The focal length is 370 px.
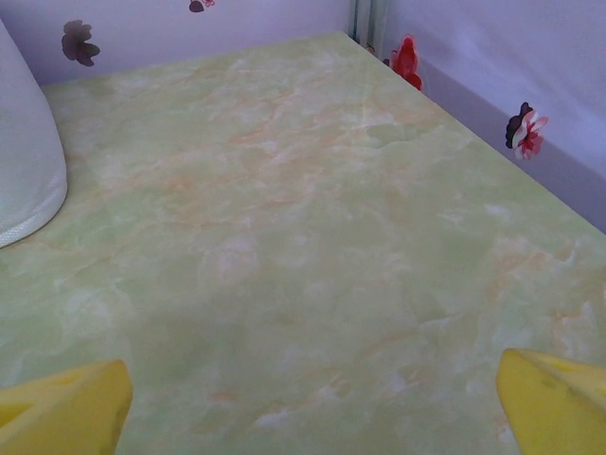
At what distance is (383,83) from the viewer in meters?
0.344

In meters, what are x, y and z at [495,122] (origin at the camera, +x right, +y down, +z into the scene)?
(0.176, -0.097, 0.338)

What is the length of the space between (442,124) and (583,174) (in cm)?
11.1

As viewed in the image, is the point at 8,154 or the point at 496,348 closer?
the point at 496,348

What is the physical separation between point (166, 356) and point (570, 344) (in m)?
0.186

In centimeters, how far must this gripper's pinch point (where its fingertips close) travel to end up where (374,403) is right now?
7.4

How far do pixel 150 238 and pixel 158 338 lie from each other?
0.067 meters

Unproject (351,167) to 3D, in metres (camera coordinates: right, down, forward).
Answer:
(0.032, -0.042, 0.258)

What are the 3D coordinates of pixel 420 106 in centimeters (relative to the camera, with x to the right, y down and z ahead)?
(9.9, -10.4, 31.5)

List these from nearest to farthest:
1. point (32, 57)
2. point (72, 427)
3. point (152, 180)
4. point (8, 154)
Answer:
point (72, 427), point (8, 154), point (152, 180), point (32, 57)

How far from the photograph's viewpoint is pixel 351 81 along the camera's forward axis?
1.137 feet

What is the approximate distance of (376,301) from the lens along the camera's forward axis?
0.608 ft

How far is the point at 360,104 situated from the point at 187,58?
0.222 metres

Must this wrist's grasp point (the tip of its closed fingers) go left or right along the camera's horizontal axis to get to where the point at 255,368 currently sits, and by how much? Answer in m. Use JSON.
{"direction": "left", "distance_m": 0.024}

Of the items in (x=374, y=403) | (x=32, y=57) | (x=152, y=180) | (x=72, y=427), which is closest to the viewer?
(x=72, y=427)

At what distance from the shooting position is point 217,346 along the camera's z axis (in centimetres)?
17.0

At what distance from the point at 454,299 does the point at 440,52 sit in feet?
0.973

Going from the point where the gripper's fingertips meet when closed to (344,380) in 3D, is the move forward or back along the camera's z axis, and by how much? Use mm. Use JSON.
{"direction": "forward", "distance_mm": 66}

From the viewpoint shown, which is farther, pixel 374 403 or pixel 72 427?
pixel 374 403

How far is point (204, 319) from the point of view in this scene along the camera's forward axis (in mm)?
179

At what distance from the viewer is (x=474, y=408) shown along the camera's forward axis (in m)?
0.150

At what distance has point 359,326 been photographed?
176 millimetres

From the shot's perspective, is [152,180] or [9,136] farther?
[152,180]

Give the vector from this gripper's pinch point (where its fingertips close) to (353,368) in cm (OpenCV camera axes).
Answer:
(1.9, 2.5, 6.9)

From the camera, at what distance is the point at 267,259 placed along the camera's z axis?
0.204 m

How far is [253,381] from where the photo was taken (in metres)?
0.159

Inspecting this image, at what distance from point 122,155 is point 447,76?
319mm
